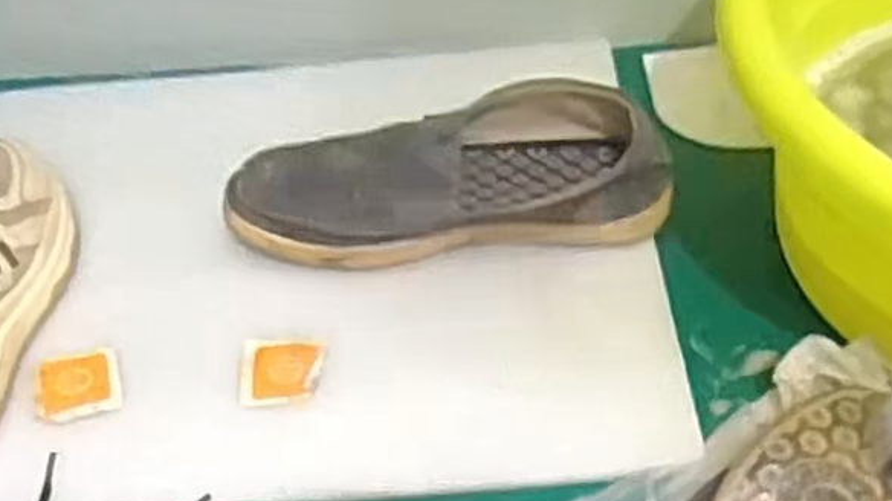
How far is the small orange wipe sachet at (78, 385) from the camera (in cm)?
60.4
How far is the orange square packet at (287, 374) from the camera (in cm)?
60.6
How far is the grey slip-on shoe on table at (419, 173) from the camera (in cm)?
64.3
